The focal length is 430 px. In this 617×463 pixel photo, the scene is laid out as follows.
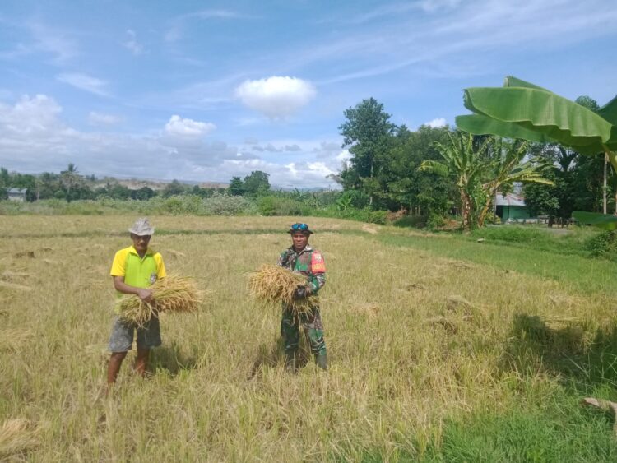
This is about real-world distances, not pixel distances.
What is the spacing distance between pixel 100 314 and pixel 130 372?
212cm

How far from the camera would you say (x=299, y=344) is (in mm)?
4332

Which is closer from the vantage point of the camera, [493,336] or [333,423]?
[333,423]

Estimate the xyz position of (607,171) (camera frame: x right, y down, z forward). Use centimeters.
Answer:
(1869, -375, 2694)

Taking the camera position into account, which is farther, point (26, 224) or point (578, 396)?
point (26, 224)

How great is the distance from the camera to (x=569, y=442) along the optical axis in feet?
9.73

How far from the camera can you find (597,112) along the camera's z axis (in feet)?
14.7

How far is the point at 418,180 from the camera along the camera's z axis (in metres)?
28.7

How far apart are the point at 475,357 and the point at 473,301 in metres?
2.52

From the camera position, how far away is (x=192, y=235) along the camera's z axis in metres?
18.7

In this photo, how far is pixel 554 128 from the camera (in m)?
3.78

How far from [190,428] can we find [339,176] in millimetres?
46749

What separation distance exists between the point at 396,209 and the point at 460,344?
122 feet

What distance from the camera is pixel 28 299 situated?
6.54m

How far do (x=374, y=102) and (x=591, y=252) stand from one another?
34306 mm

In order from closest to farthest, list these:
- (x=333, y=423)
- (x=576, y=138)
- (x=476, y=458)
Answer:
(x=476, y=458), (x=333, y=423), (x=576, y=138)

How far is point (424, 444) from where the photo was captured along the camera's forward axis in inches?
112

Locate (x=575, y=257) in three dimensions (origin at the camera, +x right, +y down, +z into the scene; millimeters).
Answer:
(8531, 841, 13773)

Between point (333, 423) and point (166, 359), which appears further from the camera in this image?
point (166, 359)

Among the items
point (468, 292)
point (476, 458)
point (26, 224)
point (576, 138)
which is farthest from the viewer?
point (26, 224)

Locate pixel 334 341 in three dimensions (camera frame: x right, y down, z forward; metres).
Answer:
(0.29, 1.24, 4.84)

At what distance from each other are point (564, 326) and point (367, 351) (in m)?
2.68

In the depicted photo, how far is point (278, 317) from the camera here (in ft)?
18.6
